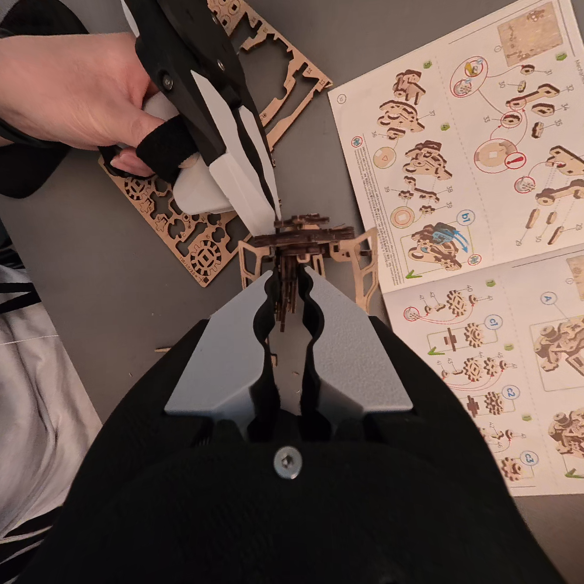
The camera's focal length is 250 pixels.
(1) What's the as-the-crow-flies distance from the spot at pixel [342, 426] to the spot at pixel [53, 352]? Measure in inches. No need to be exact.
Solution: Just about 15 in.
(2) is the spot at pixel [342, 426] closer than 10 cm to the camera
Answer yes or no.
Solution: yes
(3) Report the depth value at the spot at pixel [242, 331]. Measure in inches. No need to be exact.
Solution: 4 in or so.
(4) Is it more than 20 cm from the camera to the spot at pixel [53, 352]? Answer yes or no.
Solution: yes
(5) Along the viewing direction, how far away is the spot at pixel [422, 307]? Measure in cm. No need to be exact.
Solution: I'd estimate 17 cm.
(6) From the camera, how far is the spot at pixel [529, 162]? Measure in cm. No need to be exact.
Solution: Its depth is about 15 cm.
